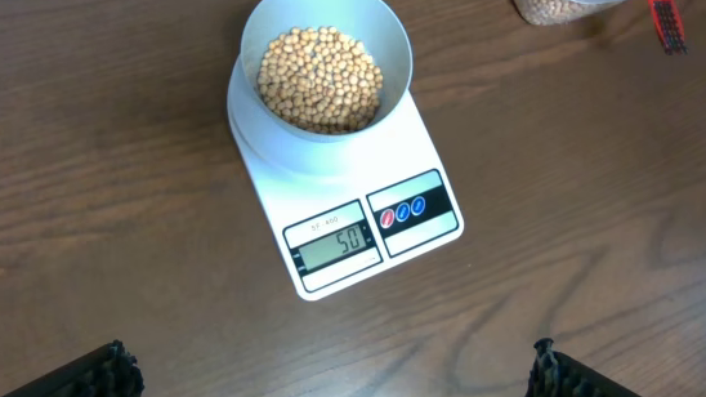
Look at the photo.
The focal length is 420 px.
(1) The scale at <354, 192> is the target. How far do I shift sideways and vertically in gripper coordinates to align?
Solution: right by 1 cm; down by 5 cm
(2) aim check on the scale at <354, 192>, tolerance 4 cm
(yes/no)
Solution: no
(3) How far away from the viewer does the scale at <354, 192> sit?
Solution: 34 cm
